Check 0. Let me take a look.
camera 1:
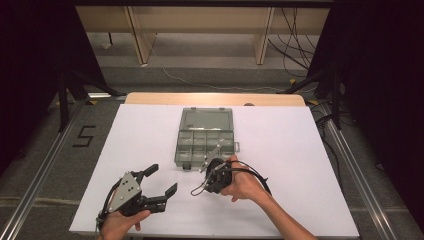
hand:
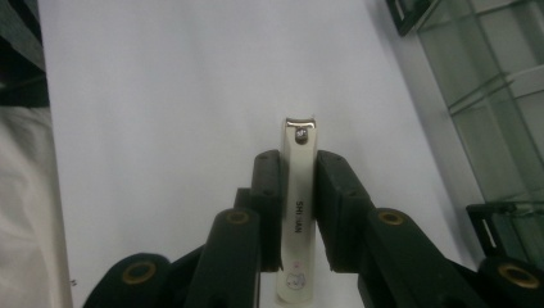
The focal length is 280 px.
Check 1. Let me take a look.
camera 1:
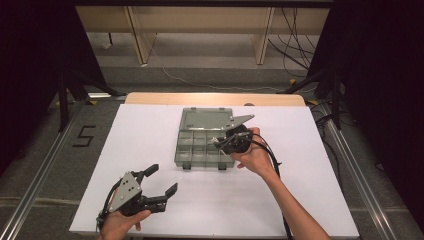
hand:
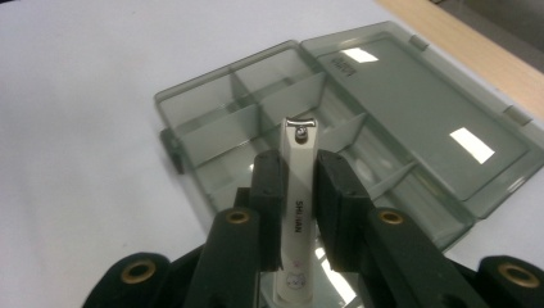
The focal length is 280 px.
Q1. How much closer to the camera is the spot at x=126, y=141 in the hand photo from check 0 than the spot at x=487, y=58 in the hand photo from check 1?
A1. 0.172 metres.

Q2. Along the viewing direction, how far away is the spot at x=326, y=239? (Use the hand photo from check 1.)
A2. 0.078 metres.

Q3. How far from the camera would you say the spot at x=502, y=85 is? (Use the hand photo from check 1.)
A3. 0.302 metres.

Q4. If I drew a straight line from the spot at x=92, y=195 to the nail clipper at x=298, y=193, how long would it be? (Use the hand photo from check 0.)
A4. 0.123 metres.

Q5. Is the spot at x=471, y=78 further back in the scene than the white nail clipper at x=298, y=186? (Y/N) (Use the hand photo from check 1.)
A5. Y.

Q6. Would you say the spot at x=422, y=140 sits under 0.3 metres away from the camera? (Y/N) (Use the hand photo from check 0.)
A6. Y.

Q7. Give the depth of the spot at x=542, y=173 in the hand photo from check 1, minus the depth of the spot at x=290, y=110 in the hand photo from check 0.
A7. 0.079 metres.

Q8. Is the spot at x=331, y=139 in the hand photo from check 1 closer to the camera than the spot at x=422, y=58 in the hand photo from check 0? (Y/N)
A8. N.

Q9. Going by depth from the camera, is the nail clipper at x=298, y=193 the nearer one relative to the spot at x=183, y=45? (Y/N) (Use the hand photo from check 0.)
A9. Y.

